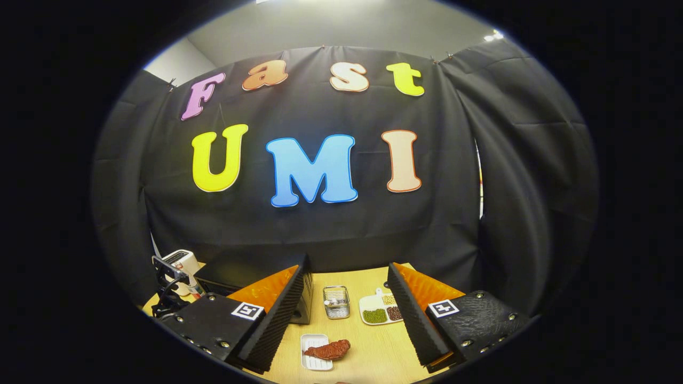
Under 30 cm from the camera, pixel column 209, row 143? no
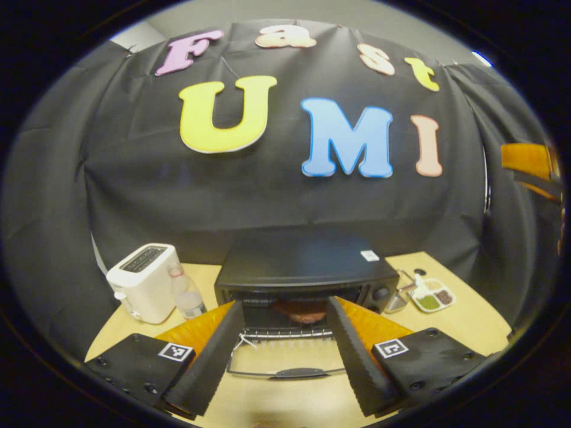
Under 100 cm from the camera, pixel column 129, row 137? yes
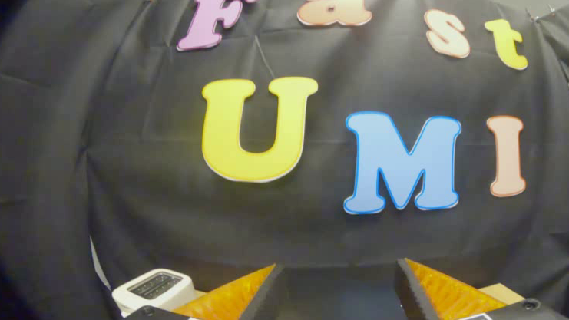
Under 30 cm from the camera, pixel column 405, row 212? no
